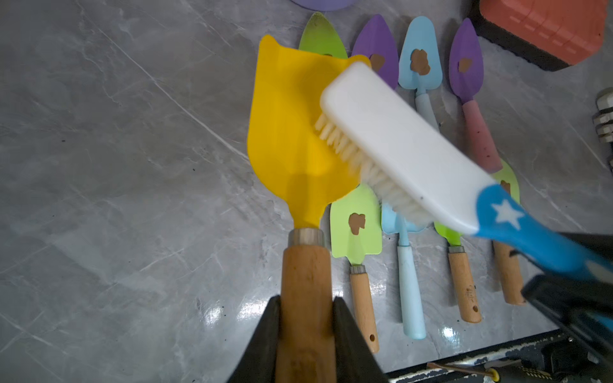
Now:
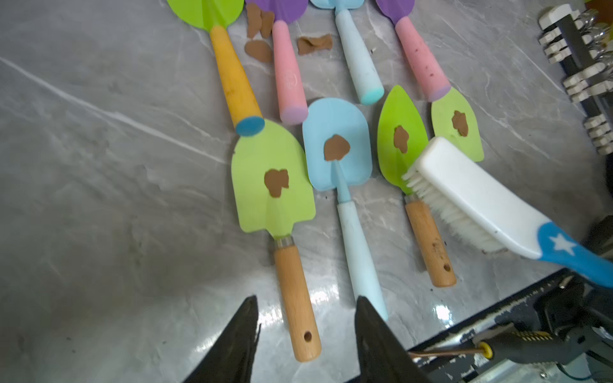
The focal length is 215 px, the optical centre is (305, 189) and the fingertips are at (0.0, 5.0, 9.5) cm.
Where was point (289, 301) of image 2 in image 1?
[360, 311]
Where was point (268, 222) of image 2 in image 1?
[348, 252]
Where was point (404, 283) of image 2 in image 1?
[437, 311]
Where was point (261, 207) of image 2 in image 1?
[345, 240]
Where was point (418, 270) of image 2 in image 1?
[450, 304]
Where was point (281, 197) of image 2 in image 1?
[358, 235]
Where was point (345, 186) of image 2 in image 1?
[406, 233]
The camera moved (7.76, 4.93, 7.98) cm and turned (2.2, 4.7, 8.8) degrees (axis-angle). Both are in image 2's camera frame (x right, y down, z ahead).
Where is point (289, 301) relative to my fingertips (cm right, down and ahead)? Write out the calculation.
Same point in image 1: (360, 311)
Lens distortion: small
Corrected for the turn = (360, 311) rotated by (-2.2, -4.7, -8.8) degrees = (361, 311)
Shift in x = 361 - 289 = 72 px
Pixels from centre = 361 - 305 = 56 px
Depth = (focal length · move right - pixels from centre · move ahead) / shift = (215 · 7.76 - 56 · 7.98) / 72 = (1668.4 - 446.88) / 72 = 1221.52 / 72 = 17.0 cm
Right of the camera ≈ -1.2 cm
Down from the camera ≈ 8.3 cm
Offset = (right, down, depth) - fingertips = (-1.2, 8.3, 17.0) - (0.0, 5.0, 9.5) = (-1.2, 3.3, 7.5) cm
Between the fingers? no
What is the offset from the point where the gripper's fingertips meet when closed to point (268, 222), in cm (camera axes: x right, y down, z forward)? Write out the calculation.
Same point in image 1: (348, 252)
Lens distortion: small
Corrected for the turn = (348, 252) rotated by (-2.2, -4.7, -8.8) degrees = (340, 254)
Shift in x = 340 - 268 = 72 px
Pixels from centre = 340 - 305 = 35 px
Depth = (focal length · move right - pixels from centre · move ahead) / shift = (215 · 7.76 - 35 · 7.98) / 72 = (1668.4 - 279.3) / 72 = 1389.1 / 72 = 19.3 cm
Right of the camera ≈ -3.3 cm
Down from the camera ≈ 2.8 cm
Offset = (right, down, depth) - fingertips = (-3.3, 2.8, 19.3) - (0.0, 5.0, 9.5) = (-3.3, -2.2, 9.8) cm
Between the fingers? no
